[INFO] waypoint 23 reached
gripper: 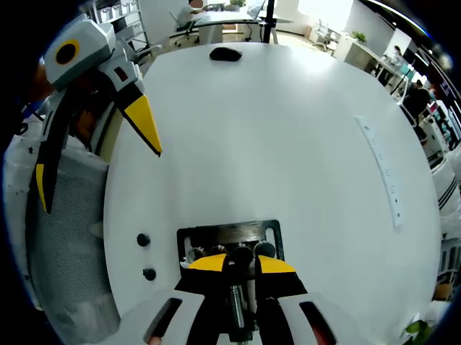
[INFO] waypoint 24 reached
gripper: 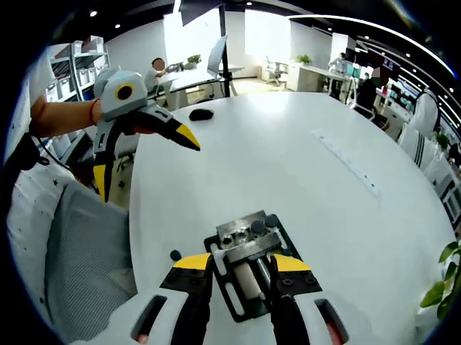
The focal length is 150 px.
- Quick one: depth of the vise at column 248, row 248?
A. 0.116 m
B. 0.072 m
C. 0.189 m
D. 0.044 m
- C
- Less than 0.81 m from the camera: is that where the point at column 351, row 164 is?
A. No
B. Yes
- B
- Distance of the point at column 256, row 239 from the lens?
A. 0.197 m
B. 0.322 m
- A
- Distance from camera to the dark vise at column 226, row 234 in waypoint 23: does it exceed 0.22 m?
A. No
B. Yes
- A
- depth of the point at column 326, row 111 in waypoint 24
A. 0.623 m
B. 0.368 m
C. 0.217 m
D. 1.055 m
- A
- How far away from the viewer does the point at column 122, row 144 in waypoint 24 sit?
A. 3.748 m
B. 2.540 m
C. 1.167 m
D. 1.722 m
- C
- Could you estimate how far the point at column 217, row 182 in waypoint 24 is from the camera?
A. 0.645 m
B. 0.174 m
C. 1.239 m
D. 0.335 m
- D
